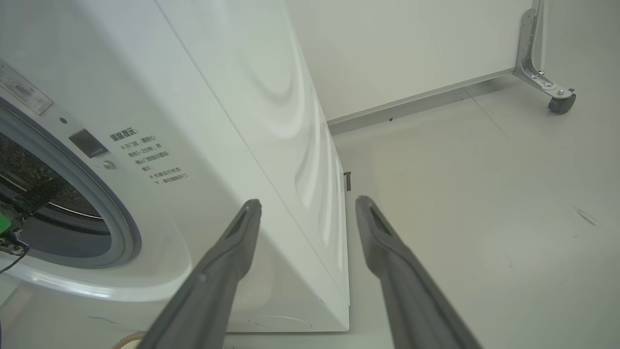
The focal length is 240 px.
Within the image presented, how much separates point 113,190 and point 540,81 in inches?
39.16

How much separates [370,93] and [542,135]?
1.551 ft

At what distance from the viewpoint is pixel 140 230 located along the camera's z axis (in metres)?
0.272

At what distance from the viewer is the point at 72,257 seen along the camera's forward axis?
34.4 cm

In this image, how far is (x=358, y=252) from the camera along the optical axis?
1.800 feet

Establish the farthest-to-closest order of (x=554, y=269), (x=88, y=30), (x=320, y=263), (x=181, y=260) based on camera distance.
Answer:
1. (x=554, y=269)
2. (x=320, y=263)
3. (x=181, y=260)
4. (x=88, y=30)

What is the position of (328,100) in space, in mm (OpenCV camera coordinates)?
(65, -243, 787)

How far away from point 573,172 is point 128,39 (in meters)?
0.780

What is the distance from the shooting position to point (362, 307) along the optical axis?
463 mm

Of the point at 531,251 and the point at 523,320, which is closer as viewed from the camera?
the point at 523,320

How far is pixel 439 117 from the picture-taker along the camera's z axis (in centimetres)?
79.3

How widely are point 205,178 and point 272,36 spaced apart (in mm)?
269

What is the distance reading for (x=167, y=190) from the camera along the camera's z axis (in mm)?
186

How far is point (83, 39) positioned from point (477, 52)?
2.902 feet

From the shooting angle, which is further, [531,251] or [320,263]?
[531,251]

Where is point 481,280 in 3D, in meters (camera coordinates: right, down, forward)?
(0.314, 0.193, 0.419)

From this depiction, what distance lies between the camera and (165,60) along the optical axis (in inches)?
5.84

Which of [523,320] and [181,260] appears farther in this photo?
[523,320]

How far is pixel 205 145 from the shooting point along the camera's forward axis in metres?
0.168

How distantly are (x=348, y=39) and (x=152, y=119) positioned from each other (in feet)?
2.153

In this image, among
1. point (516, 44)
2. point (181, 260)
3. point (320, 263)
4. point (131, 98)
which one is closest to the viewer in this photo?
point (131, 98)

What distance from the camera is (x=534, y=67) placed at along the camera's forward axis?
0.682 metres

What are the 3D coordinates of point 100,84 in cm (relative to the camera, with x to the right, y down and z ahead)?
(-12.1, -5.2, 13.3)
